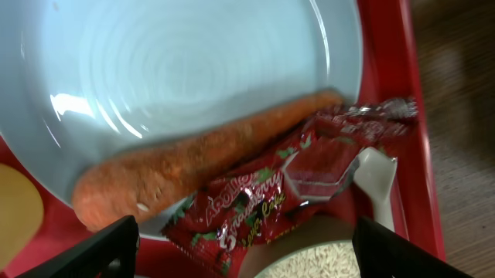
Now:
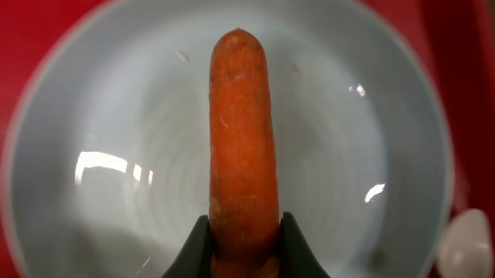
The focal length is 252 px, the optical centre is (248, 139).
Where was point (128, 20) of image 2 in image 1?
out of view
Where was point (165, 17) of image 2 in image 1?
out of view
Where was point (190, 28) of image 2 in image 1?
out of view
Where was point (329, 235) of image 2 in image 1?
hidden
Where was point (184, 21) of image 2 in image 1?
out of view
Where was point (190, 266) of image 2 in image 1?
on the gripper
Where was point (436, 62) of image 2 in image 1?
out of view
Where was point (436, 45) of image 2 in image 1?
out of view
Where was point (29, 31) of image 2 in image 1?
out of view
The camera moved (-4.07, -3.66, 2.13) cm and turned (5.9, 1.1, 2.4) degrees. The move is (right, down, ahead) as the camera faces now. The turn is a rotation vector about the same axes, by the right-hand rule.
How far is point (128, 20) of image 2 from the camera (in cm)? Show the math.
Same point in image 1: out of view, so can't triangulate
Depth ≈ 10.6 cm
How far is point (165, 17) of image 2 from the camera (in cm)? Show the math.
Same point in image 1: out of view, so can't triangulate
Depth ≈ 10.5 cm
